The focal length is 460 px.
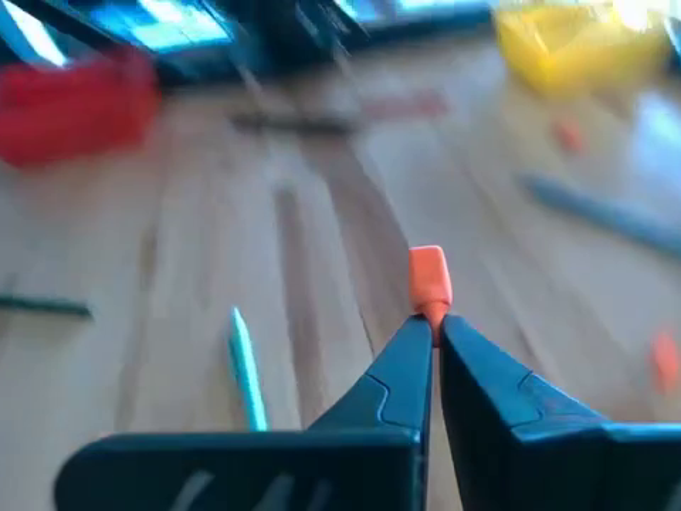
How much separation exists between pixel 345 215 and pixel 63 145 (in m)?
0.291

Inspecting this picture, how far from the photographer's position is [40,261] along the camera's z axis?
369 mm

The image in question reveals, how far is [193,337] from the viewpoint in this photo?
0.291 m

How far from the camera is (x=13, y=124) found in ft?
1.428

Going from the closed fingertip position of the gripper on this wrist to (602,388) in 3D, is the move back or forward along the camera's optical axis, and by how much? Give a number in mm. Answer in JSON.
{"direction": "forward", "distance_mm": 112}

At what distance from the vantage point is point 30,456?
0.832 feet

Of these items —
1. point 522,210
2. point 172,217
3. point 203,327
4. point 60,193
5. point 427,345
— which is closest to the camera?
point 427,345

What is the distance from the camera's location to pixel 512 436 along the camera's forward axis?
0.180ft

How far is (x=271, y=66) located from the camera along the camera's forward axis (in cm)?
53.9

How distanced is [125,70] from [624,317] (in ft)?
1.716

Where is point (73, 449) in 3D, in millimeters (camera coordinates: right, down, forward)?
(-136, 100, 252)

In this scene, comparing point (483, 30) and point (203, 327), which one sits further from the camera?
point (483, 30)

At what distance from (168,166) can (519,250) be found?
31.9cm

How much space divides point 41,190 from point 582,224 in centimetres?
45.6

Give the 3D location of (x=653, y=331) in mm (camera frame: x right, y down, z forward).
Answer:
(173, 42, 235)

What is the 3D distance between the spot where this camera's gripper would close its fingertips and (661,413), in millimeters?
173

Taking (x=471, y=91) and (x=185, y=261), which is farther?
(x=471, y=91)

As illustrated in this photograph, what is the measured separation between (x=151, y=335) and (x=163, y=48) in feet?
1.264

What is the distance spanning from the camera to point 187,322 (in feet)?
0.986

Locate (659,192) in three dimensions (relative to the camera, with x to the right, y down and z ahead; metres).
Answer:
(0.233, -0.046, 0.310)

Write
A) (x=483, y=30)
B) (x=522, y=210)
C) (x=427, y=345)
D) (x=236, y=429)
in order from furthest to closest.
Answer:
(x=483, y=30) > (x=522, y=210) > (x=236, y=429) > (x=427, y=345)

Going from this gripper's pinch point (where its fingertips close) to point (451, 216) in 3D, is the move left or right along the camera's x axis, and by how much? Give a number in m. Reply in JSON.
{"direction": "right", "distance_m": 0.058}

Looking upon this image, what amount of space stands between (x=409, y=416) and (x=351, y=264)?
0.824 ft

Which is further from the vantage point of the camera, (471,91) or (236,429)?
(471,91)

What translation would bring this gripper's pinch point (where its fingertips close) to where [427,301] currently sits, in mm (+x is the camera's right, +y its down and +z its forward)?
(-3, -8, 1)

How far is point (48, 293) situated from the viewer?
0.342 meters

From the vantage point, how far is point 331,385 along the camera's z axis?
0.821 feet
